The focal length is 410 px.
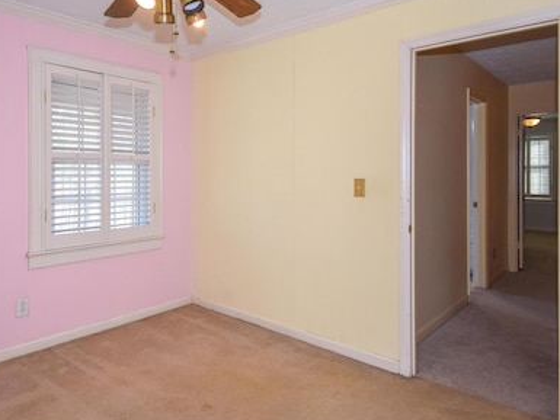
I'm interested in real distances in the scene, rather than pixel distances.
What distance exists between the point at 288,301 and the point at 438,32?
7.24 feet

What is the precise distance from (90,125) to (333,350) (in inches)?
101

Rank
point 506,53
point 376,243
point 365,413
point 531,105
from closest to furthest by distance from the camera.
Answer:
point 365,413
point 376,243
point 506,53
point 531,105

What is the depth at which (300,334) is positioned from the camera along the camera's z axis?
130 inches

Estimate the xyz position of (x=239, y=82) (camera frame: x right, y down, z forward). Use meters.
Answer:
(-0.38, -1.16, 3.58)

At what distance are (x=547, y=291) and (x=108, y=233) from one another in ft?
15.6

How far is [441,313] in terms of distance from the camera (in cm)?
386

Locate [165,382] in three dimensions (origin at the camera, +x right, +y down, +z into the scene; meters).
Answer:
(-0.73, 1.08, 2.55)

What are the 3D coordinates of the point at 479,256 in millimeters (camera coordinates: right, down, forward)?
(2261, 518, 5011)

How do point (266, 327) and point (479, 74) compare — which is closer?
point (266, 327)

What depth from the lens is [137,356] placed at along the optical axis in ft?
9.43

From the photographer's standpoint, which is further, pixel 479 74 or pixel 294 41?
pixel 479 74

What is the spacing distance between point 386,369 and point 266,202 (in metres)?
1.52

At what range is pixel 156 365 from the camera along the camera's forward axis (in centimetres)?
277

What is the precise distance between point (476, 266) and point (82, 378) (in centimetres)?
435

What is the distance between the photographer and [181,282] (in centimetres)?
402

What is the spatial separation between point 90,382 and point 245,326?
54.3 inches

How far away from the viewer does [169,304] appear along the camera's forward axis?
3.88 meters

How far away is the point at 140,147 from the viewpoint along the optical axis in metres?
3.51

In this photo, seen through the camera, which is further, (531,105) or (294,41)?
(531,105)

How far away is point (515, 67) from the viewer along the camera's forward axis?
188 inches

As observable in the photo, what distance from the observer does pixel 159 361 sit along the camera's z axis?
111 inches

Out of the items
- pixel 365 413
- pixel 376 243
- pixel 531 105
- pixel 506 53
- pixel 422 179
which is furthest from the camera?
pixel 531 105
